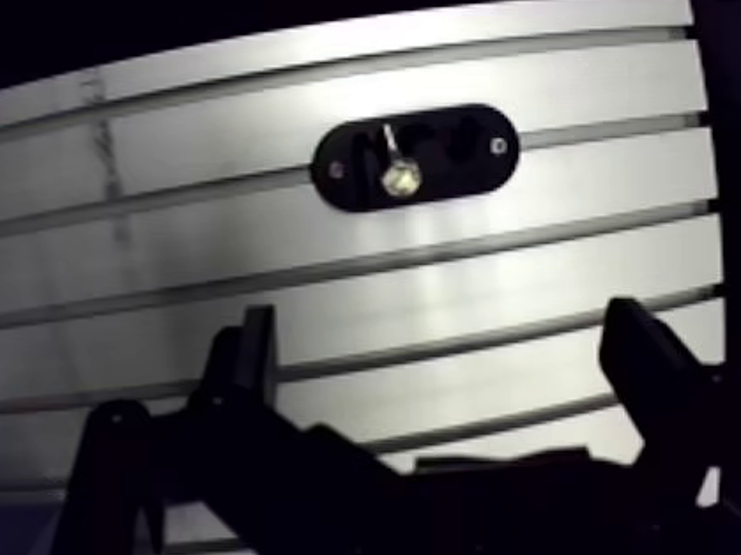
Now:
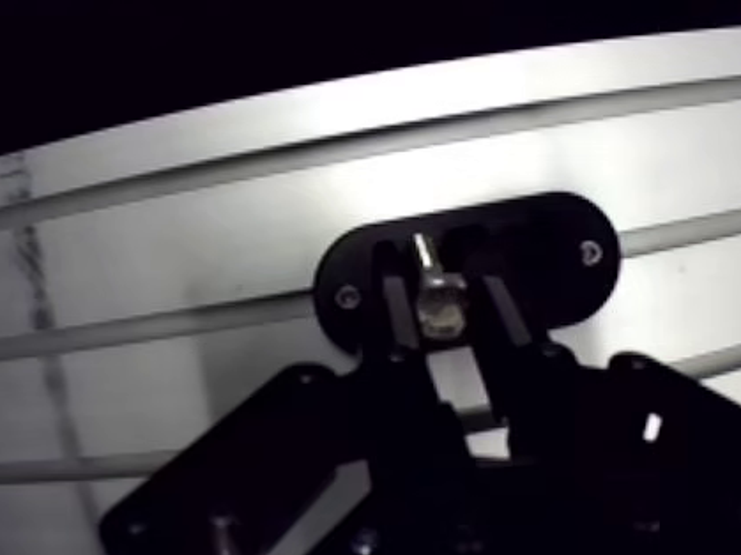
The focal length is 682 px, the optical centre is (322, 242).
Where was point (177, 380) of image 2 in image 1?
[215, 229]
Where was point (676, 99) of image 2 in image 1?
[568, 43]
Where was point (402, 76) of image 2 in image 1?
[374, 21]
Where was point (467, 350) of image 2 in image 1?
[417, 207]
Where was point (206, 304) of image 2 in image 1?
[238, 175]
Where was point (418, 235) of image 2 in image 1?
[386, 127]
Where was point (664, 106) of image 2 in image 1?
[559, 47]
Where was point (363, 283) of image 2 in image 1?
[347, 161]
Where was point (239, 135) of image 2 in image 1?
[257, 59]
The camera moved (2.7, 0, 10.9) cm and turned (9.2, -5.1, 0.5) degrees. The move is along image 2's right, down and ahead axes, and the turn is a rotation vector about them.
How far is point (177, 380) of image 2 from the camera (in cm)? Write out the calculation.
Same point in image 1: (215, 229)
Lens distortion: small
Corrected for the turn = (215, 229) rotated by (-9.2, 5.1, -0.5) degrees = (276, 339)
Disparity in x = 276 - 177 = 99 px
Pixels from centre = 276 - 322 = -46 px
Depth = (focal length * move right - pixels from centre * move ahead) / disparity = (682 * 2.7 - (-46) * 10.9) / 99 = (1841.4 - (-501.4)) / 99 = 2342.8 / 99 = 23.7 cm
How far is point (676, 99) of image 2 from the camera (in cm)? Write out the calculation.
Same point in image 1: (568, 43)
Lens distortion: too large to triangulate
Estimated depth ~ 22.8 cm
